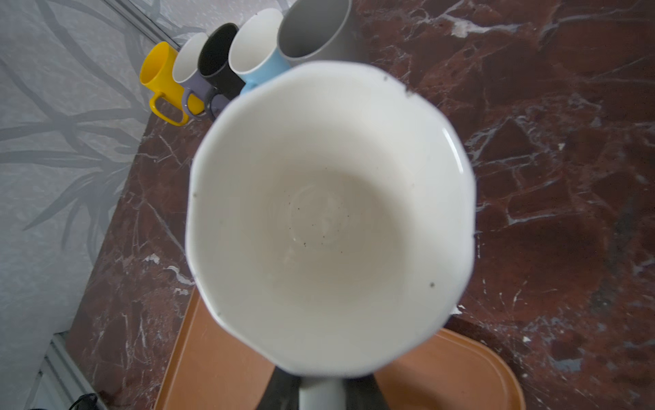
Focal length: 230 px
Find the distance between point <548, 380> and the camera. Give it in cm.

Maybe 17.4 centimetres.

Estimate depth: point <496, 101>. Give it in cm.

Close to 23.6 centimetres.

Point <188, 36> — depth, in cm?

60.6 centimetres, roughly.

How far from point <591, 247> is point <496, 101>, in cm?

Around 14.5 centimetres, point to point.

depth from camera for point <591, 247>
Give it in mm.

It's roughly 181 millimetres from the lens.

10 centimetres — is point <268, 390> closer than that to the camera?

yes

